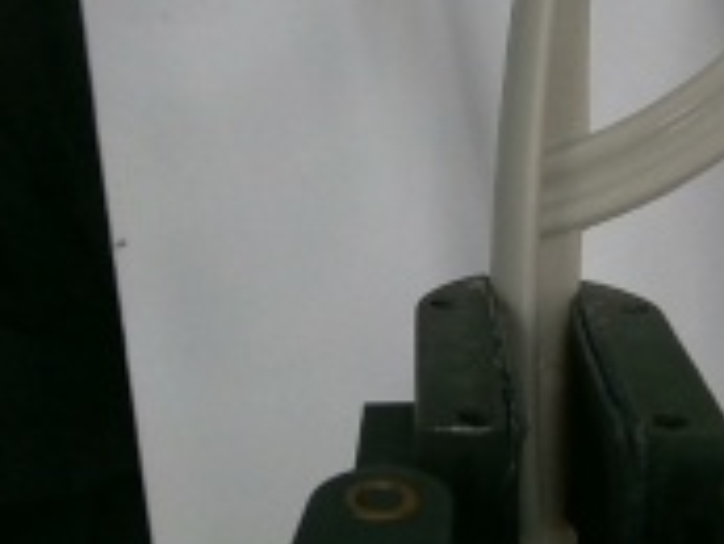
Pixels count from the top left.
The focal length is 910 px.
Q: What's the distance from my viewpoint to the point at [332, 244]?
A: 15.4 centimetres
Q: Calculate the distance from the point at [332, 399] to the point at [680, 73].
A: 7.9 centimetres
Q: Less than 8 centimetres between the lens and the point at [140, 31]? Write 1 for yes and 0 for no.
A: 0
